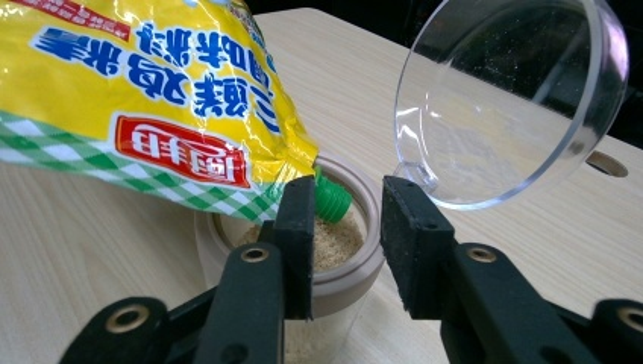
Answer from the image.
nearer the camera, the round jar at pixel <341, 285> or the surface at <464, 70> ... the round jar at pixel <341, 285>
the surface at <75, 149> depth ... 0.098 metres
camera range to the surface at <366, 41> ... 0.555 metres
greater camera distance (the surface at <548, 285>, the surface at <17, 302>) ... the surface at <548, 285>
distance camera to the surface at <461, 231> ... 0.268 metres
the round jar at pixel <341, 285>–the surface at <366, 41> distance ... 0.527 metres
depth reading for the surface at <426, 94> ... 0.143 metres
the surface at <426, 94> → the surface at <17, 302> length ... 0.239 metres
